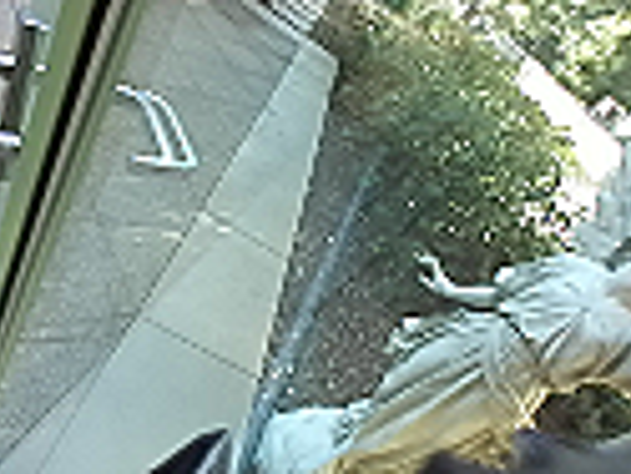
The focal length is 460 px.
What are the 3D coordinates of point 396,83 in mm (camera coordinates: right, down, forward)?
(75, -143, 424)

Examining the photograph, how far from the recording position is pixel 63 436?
1082mm

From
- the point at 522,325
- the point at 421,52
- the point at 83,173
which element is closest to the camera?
the point at 421,52

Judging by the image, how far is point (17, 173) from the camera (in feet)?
1.656

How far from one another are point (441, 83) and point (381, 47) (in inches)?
2.47

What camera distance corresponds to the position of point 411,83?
420 millimetres

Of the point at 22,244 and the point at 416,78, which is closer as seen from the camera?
the point at 416,78

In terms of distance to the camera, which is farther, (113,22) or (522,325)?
(522,325)

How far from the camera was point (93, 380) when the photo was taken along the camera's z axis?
1.089 metres

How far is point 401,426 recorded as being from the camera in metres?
0.974

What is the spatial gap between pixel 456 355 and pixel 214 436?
912 mm

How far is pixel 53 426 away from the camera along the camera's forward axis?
1.072 metres

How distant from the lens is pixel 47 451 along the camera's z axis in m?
1.076

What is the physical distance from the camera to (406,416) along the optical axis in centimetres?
97.0

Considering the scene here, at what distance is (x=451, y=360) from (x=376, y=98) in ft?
2.234

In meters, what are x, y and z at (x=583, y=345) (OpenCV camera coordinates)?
(0.550, 0.224, 0.942)

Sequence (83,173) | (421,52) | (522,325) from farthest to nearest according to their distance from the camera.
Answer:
(522,325)
(83,173)
(421,52)

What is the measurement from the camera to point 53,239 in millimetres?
574

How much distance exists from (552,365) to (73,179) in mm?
946

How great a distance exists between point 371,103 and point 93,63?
0.859ft

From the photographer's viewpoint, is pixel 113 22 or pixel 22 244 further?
pixel 22 244

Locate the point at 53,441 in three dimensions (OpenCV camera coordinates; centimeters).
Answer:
(-62.2, 48.6, 107.7)

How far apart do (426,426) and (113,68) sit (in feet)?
2.893
